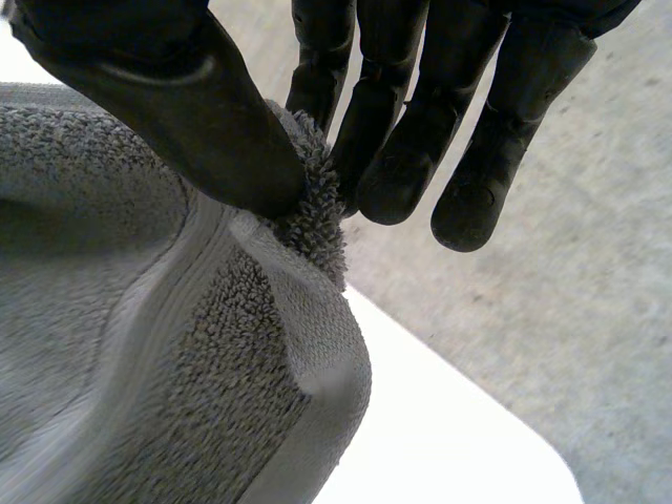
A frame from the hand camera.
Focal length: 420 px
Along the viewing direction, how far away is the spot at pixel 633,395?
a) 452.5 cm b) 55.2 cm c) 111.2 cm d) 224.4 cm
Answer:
b)
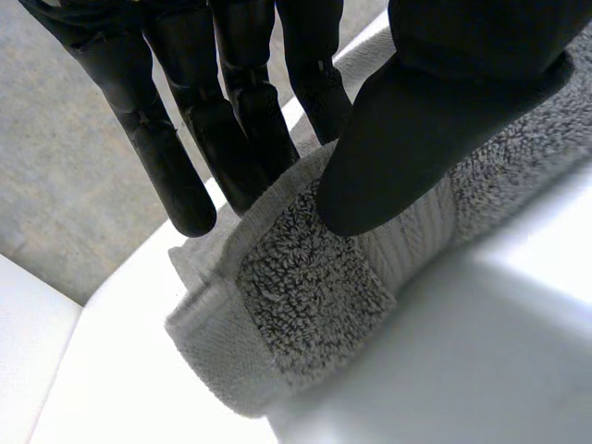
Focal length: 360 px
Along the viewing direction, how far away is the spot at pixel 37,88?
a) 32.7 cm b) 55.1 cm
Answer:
b)
